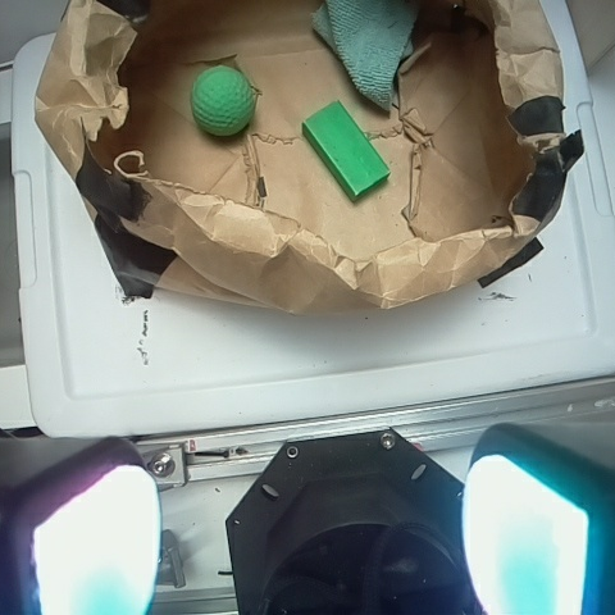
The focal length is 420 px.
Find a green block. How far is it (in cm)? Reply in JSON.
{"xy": [346, 150], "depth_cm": 27.4}
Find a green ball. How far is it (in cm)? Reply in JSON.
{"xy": [221, 100], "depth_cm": 25.7}
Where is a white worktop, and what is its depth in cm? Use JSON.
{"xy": [291, 359], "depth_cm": 27.9}
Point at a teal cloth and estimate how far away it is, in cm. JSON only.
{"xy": [367, 37], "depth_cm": 26.2}
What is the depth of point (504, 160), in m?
0.270
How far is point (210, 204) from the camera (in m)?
0.166
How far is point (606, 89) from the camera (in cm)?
28.4
